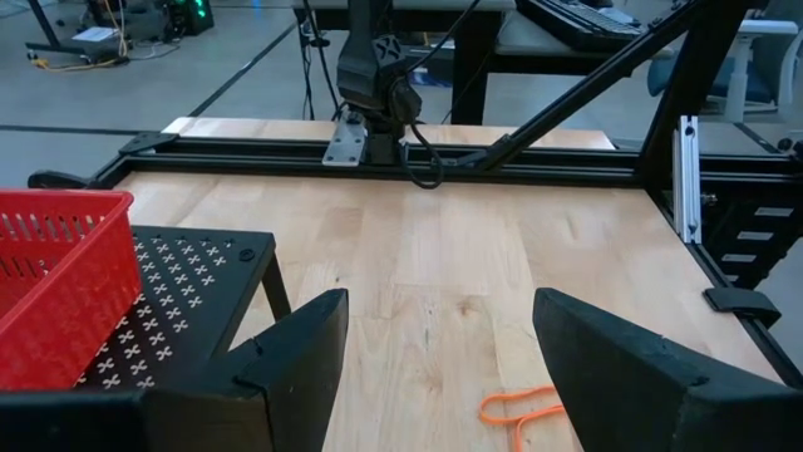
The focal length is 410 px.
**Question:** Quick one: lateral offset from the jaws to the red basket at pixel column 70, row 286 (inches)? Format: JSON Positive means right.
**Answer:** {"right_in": -5.7}

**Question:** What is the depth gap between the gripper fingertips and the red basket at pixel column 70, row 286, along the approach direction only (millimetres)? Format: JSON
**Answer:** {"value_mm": 49}

